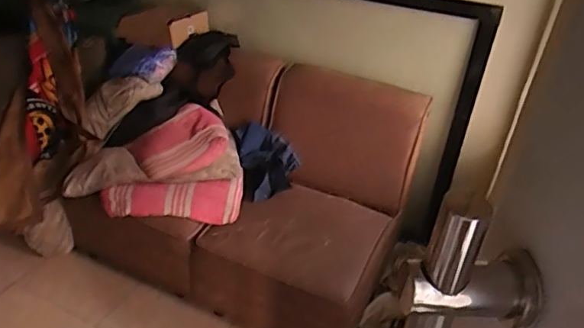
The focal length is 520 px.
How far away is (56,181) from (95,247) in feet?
0.954

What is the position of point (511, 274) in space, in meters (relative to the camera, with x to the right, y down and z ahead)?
(0.123, 0.062, 0.300)

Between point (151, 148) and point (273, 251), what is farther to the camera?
point (151, 148)

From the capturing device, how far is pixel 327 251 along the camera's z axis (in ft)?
5.228

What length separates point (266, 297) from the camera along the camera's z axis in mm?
1625

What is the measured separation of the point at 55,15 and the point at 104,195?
844 millimetres

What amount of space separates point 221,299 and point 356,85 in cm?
90.9

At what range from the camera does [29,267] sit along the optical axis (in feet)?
6.250

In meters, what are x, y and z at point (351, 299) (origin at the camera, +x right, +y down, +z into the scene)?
(0.175, 0.400, 1.546)

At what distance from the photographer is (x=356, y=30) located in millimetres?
2240

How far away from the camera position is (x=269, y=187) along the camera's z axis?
72.73 inches

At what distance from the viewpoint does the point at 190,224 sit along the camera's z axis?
5.681 feet

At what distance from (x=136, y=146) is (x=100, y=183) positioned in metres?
0.190

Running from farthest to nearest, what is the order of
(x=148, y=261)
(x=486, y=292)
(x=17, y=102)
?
(x=17, y=102) → (x=148, y=261) → (x=486, y=292)

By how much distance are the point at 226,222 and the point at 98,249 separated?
57.1cm

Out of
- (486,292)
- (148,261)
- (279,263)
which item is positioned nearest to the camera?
(486,292)

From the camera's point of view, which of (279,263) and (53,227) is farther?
(53,227)

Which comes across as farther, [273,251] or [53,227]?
[53,227]

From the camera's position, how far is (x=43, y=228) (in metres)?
1.907

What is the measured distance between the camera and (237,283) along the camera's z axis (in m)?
1.656

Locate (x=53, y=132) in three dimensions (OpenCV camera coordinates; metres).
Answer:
(-0.927, -0.123, 1.965)

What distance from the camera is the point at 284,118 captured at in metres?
2.017

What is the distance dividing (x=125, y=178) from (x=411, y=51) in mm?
1337
